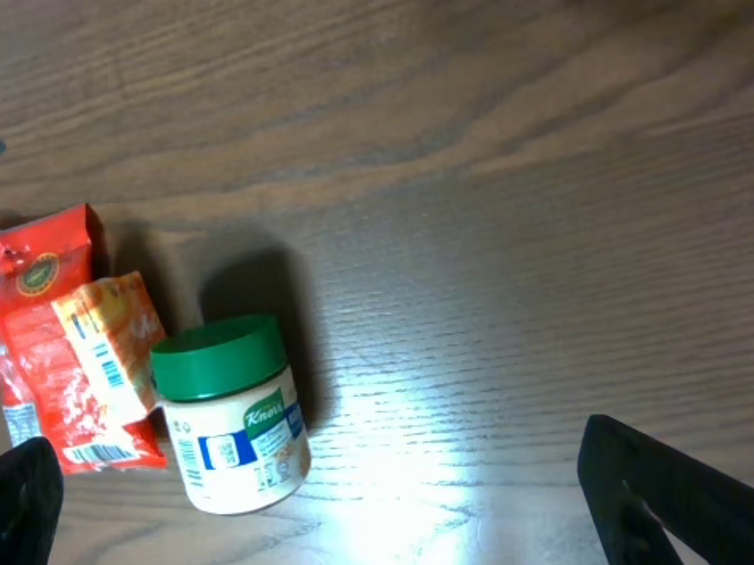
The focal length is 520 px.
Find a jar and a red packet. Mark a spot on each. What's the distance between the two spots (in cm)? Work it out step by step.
Jar: pixel (221, 364), depth ≈ 23.1 cm
Red packet: pixel (19, 267), depth ≈ 30.8 cm
Gap across the image ≈ 14.2 cm
Depth gap = 30.8 - 23.1 = 7.7 cm
Distance = sqrt(gap across the image^2 + depth gap^2) = sqrt(14.2^2 + 7.7^2) = 16.2 cm
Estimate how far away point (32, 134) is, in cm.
30.5
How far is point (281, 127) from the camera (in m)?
0.263
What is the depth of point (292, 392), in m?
0.253
